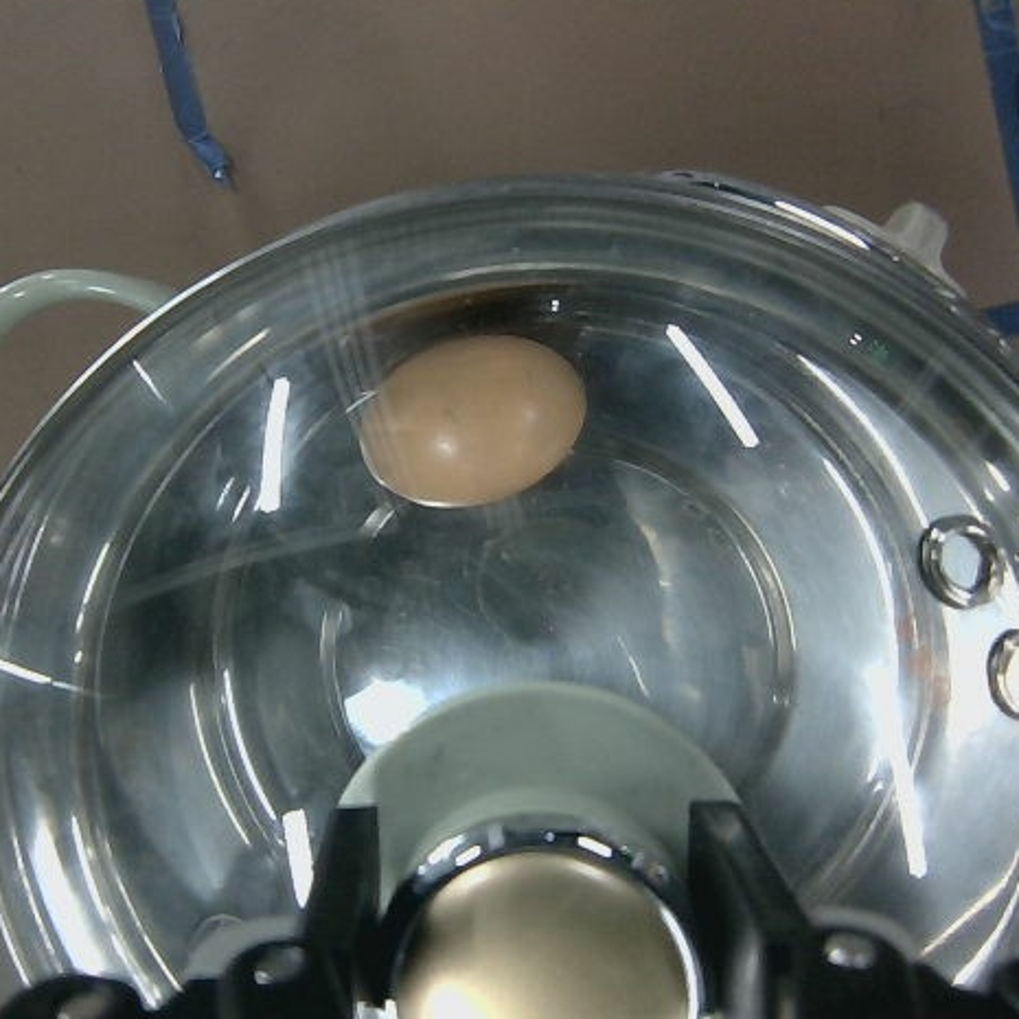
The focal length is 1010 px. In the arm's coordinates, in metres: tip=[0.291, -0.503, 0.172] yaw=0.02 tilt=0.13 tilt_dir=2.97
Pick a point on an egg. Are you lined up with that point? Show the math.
Egg: pixel (478, 415)
Spot straight below the gripper: (533, 866)
Error right in the picture ~ -0.019 m
Error up in the picture ~ 0.072 m
Picture right, in the arm's axes = (cos(yaw), sin(yaw)) = (cos(0.02), sin(0.02)) = (1.000, 0.020)
Picture up, in the arm's axes = (-sin(yaw), cos(yaw)) = (-0.020, 1.000)
Move = error right * picture right + error up * picture up = -0.019 * (1.000, 0.020) + 0.072 * (-0.020, 1.000) = (-0.020, 0.072) m
New position = tip + move = (0.291, -0.503) + (-0.020, 0.072) = (0.271, -0.431) m
Length of the move = sqrt((-0.020)**2 + 0.072**2) = 0.075 m
Lined up (within 0.02 m)? 0.075 >= 0.02, so no
